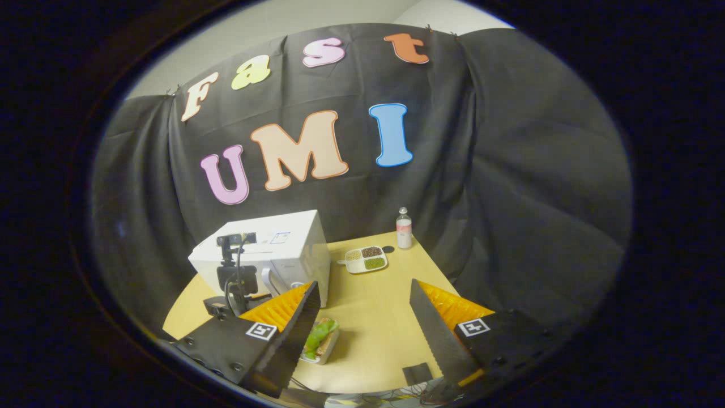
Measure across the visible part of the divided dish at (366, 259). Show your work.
Real size ≈ 17.1 cm
Edges: (342, 264), (385, 255)
Size in pixels = √((385 − 342)² + (264 − 255)²) = 44 px
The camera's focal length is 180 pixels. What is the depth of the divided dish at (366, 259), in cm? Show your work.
Distance = focal length × real size / size in pixels = 180 × 17.1 / 44 = 70.0 cm
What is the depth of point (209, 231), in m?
0.772
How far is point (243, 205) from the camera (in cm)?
73.4
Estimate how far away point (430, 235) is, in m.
0.917
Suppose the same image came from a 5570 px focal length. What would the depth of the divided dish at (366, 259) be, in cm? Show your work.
Distance = focal length × real size / size in pixels = 5570 × 17.1 / 44 = 2164.7 cm
